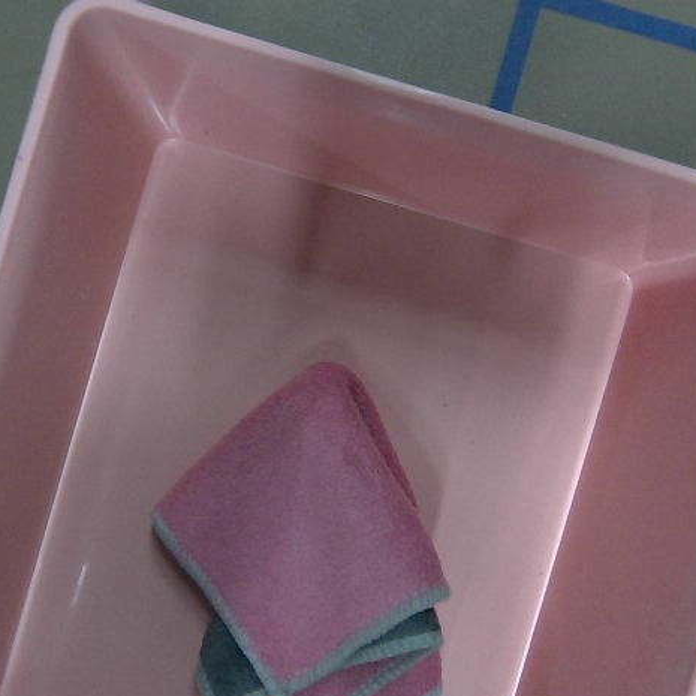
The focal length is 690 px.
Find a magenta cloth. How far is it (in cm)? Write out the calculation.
Location: (295, 527)
Edges: (237, 425), (378, 636)
Size in pixels = √((378 − 237)² + (636 − 425)²) = 254 px
True size ≈ 9.9 cm
Distance = focal length × true size ÷ size in pixels = 690 × 9.9 ÷ 254 = 26.9 cm
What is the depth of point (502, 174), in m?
0.245
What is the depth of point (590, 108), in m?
0.312
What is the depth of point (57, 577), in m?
0.309
